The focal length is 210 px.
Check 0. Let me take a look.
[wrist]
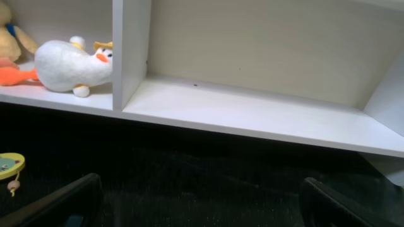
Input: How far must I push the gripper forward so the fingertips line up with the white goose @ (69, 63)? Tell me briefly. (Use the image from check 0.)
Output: 8.9 in from the fingertips.
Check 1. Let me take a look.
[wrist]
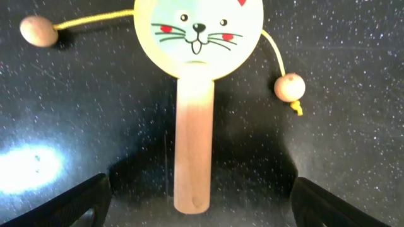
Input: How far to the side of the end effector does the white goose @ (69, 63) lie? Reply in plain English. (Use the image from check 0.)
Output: 7.8 in to the left to line up with the white goose @ (69, 63).
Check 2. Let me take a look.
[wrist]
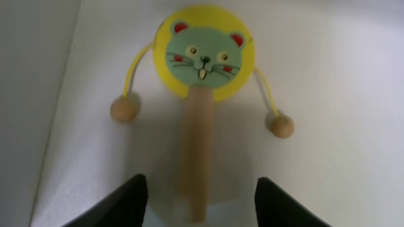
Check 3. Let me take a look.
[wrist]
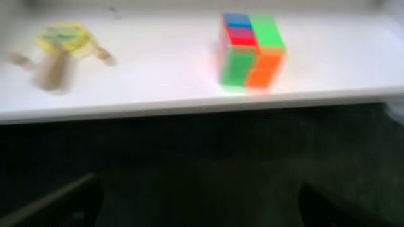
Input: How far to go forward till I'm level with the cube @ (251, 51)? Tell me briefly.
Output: About 4.6 in, forward only.
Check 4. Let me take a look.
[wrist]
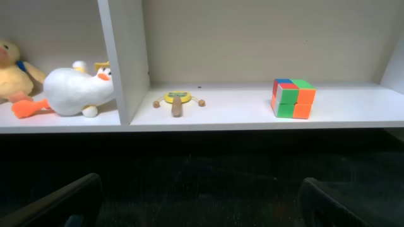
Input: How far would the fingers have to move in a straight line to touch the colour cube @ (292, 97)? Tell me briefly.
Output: 10.6 in from the fingertips.
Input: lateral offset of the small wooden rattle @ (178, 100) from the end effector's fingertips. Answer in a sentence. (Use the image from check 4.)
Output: My estimate is 1.8 in to the left.
